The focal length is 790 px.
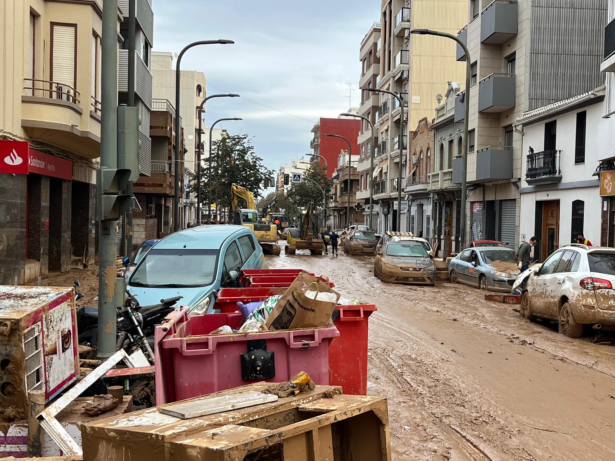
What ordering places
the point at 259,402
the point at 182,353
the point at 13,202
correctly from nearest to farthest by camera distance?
the point at 259,402
the point at 182,353
the point at 13,202

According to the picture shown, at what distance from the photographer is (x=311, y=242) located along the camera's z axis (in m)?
45.8

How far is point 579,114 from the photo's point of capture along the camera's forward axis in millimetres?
27895

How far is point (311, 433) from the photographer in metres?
3.19

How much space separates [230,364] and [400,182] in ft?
123

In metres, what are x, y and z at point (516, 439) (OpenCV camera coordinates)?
(1.85, 1.86, 6.86)

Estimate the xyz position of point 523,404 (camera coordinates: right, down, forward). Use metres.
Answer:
(2.30, 1.85, 8.24)

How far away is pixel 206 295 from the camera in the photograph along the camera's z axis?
32.4 ft

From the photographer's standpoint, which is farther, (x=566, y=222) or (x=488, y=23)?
(x=488, y=23)

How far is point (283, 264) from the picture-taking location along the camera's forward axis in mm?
34338

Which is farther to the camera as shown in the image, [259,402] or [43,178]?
[43,178]

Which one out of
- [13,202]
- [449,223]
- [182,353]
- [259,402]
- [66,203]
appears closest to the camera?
[259,402]

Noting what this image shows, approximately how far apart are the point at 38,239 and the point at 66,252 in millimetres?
3979

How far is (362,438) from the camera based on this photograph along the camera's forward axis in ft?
11.9

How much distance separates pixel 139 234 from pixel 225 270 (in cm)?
2920

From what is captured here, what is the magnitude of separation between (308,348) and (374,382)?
395 centimetres

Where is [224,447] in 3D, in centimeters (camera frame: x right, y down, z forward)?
(-29, 77, 286)

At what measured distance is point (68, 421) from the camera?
568 cm

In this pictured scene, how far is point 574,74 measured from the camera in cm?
3408

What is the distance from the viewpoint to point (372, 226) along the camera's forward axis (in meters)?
79.0

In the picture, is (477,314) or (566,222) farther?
(566,222)

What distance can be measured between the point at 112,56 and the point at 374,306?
506cm

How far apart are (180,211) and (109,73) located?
41.8 meters
